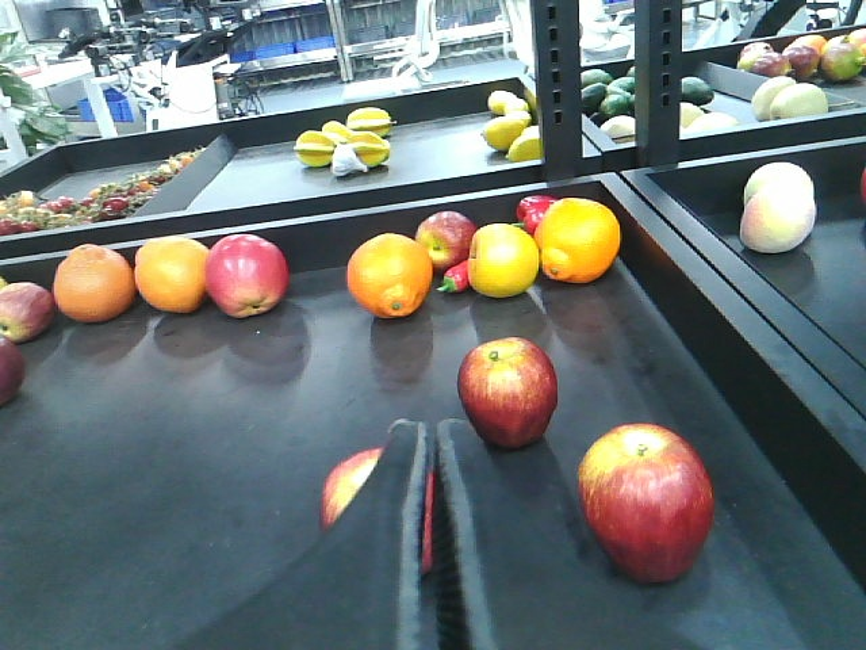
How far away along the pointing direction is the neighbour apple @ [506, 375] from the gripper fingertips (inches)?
Something like 13.1 in.

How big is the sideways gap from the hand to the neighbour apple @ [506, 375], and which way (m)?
Approximately 0.061 m to the right.

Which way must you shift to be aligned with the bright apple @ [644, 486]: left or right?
The bright apple @ [644, 486]? right.

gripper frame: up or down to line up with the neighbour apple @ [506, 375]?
Shift down.

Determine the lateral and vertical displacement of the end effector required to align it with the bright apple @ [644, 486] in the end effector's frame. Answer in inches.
Move 4.7 in to the right and 6.0 in down.

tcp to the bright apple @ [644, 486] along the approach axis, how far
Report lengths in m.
0.204 m forward.

